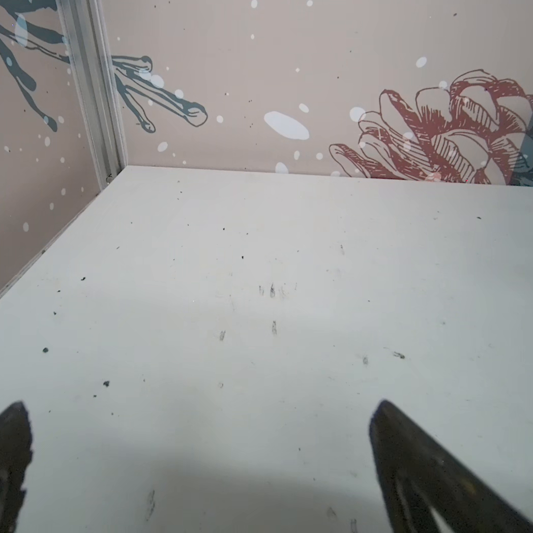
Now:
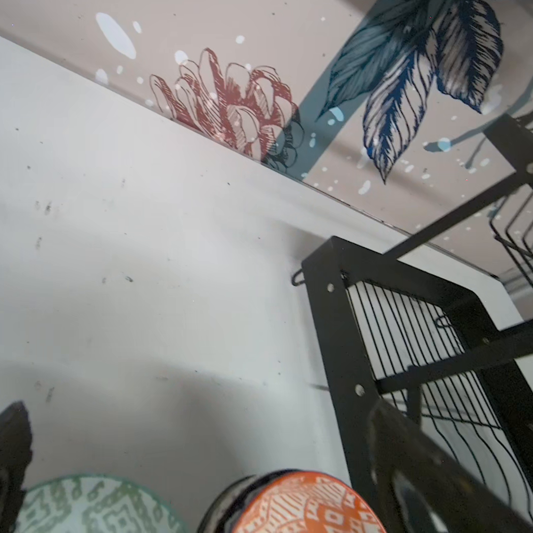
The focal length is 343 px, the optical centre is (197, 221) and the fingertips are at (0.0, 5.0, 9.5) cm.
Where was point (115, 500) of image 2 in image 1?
out of view
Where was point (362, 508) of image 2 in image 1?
out of view
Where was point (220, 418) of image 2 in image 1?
out of view
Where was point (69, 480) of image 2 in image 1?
out of view
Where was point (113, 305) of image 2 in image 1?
[390, 392]
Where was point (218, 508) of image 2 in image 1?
out of view
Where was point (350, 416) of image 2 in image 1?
out of view
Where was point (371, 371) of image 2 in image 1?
out of view
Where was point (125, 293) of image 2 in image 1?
[400, 373]
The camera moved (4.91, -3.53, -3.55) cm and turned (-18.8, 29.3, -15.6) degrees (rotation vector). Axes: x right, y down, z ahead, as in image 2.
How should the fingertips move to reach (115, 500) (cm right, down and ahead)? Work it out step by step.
In image 1: out of view, so can't triangulate
Depth by eye ≈ 14.6 cm
Right of the camera ≈ -3.5 cm
Down from the camera ≈ 11.2 cm
From the fingertips = (right, down, depth) - fingertips = (-3.5, 11.2, 14.6) - (0.0, 5.0, 9.5) = (-3.5, 6.2, 5.1) cm
Between the fingers? no
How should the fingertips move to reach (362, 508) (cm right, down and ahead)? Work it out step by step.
In image 1: out of view, so can't triangulate
Depth by eye ≈ 17.7 cm
Right of the camera ≈ 8.6 cm
Down from the camera ≈ 14.0 cm
From the fingertips = (right, down, depth) - fingertips = (8.6, 14.0, 17.7) - (0.0, 5.0, 9.5) = (8.6, 9.0, 8.2) cm
Between the fingers? no
